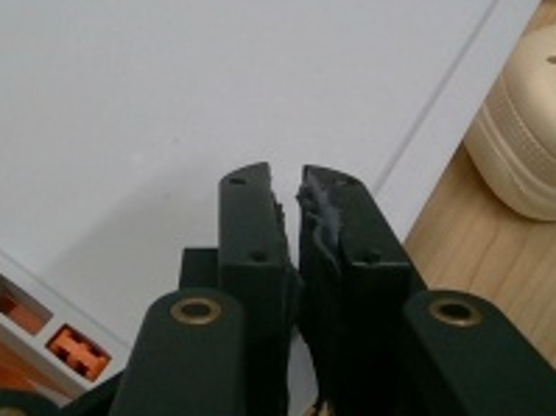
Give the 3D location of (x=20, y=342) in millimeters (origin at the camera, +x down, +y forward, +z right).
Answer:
(22, 95, -42)

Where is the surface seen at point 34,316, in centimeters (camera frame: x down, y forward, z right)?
(1.9, 10.0, -4.1)

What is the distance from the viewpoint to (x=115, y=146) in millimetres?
118

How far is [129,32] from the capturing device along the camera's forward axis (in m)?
0.131

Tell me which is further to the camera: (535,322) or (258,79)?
(535,322)

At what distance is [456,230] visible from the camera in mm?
335

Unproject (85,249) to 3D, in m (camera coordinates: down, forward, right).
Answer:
(0.008, 0.106, -0.035)

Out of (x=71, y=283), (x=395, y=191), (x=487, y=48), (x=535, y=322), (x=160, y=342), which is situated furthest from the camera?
(x=535, y=322)

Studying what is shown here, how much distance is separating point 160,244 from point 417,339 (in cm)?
5.6

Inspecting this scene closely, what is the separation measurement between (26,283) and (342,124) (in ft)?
0.237

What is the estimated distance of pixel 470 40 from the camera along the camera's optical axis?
15.2 cm

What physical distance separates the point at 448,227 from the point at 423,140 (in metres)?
0.212

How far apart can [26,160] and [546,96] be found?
0.877 feet

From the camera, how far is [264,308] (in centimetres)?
7.8

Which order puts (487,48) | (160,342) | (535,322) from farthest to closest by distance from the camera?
(535,322) → (487,48) → (160,342)

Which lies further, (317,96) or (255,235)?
(317,96)

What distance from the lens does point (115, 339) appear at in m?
0.099

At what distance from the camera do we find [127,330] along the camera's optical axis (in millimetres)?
101

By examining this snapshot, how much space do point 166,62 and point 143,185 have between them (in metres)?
0.031

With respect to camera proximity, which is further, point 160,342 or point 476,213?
point 476,213

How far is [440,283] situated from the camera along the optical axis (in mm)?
317

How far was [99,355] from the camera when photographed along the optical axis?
99 mm
